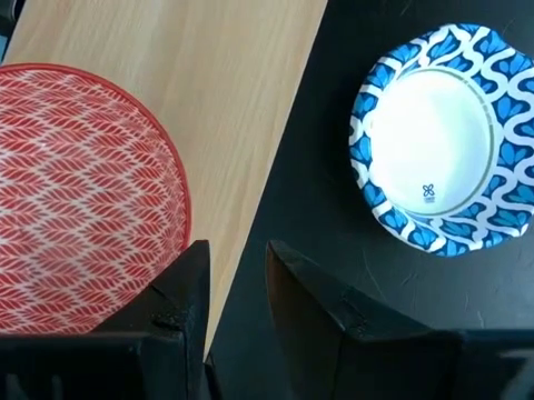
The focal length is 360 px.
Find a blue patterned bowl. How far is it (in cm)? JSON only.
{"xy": [460, 145], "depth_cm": 32.6}
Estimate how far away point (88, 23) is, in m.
0.245
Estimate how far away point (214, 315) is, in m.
0.258
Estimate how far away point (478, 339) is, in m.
0.036
